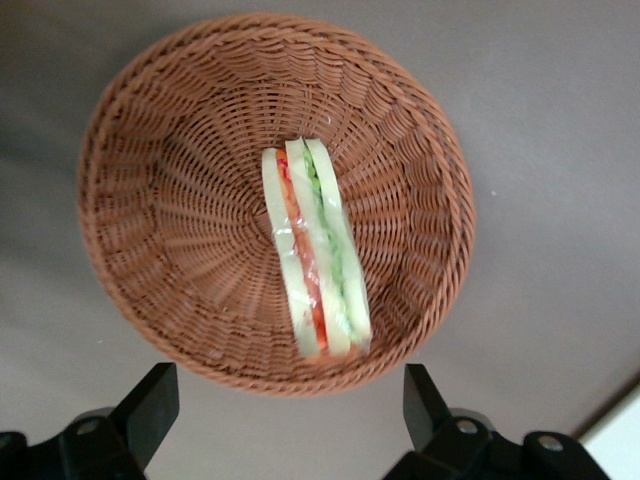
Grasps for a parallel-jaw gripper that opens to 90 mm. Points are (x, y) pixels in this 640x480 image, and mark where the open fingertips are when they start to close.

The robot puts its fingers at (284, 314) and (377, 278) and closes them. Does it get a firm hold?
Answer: Yes

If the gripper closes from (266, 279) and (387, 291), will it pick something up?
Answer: Yes

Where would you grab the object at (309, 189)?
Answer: [[268, 279], [381, 263]]

